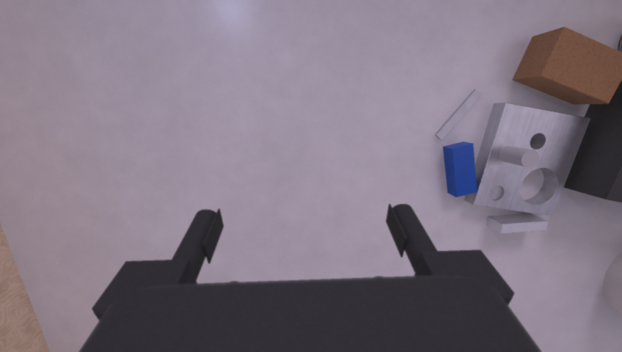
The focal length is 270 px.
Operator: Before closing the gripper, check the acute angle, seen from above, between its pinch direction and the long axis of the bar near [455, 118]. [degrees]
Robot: 50
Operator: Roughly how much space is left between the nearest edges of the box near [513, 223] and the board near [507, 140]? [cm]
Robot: 0.5
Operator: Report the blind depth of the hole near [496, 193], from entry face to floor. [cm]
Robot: 0.4
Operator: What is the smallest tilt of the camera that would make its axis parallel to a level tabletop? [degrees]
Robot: 76
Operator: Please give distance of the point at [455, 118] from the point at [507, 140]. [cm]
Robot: 6.5
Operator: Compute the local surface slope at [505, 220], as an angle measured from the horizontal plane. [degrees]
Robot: 89
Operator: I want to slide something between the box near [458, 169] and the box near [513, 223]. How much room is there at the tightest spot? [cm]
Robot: 5.2
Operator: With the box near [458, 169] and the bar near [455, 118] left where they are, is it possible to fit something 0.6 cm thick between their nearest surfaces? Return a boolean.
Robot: True
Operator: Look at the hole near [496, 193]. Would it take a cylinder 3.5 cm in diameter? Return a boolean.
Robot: False
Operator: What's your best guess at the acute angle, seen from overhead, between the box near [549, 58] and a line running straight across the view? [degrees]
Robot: 18
